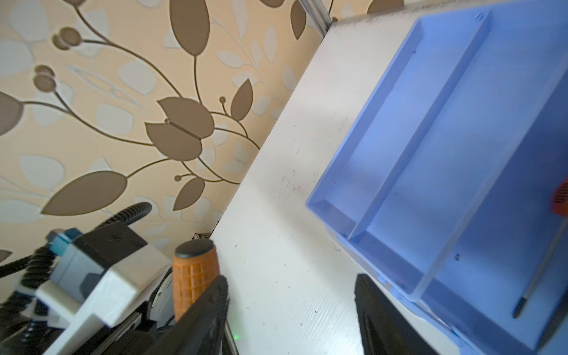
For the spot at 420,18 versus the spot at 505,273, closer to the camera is the spot at 505,273.
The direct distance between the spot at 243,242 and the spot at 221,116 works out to 0.323 meters.
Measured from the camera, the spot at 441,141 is 0.175 meters away.
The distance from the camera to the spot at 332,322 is 0.280 meters.
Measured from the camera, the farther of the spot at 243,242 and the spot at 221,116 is the spot at 221,116.
